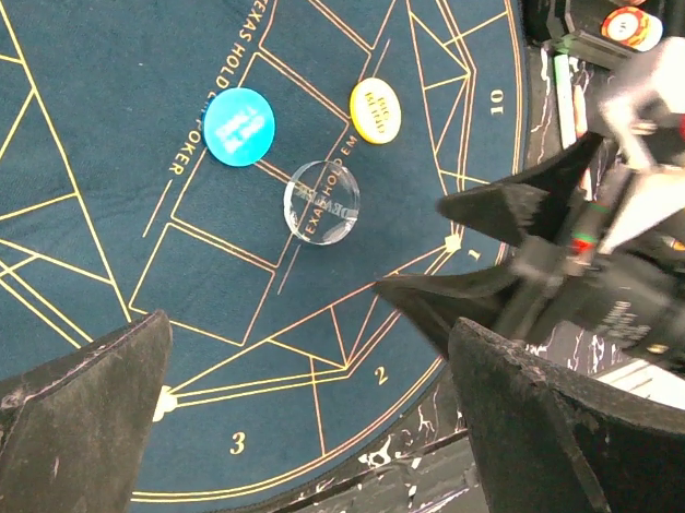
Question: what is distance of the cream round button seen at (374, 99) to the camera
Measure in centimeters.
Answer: 36.6 cm

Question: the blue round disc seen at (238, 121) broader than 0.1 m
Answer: nope

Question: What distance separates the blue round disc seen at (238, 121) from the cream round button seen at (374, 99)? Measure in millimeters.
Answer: 117 mm

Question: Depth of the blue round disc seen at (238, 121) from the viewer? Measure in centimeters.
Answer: 30.9 cm

